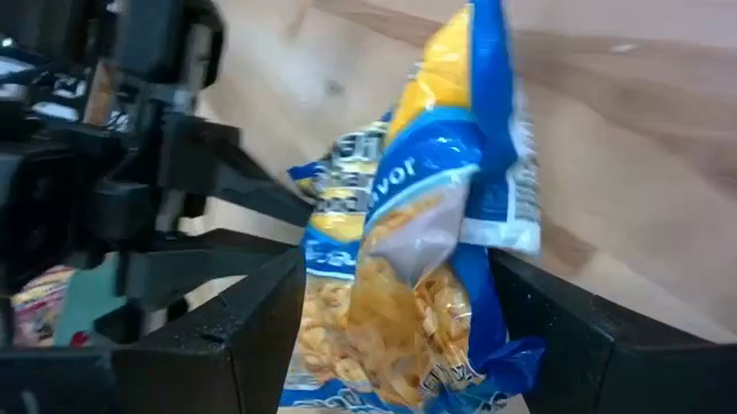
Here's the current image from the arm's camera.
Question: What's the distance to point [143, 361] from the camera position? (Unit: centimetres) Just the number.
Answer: 4.0

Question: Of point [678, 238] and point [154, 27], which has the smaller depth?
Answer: point [678, 238]

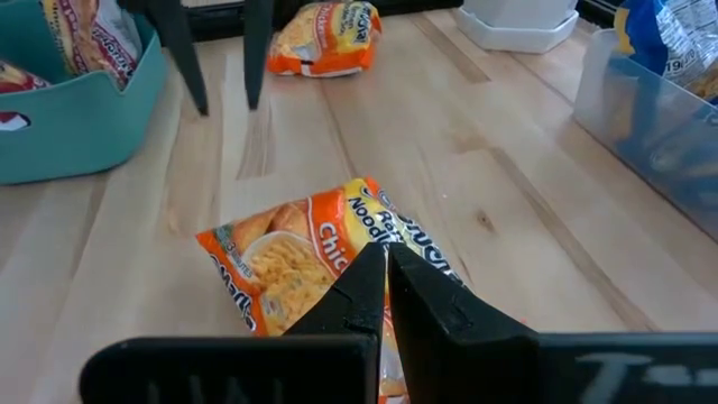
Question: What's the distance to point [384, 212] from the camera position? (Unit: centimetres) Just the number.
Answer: 19.0

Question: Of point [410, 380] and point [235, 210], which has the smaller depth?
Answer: point [410, 380]

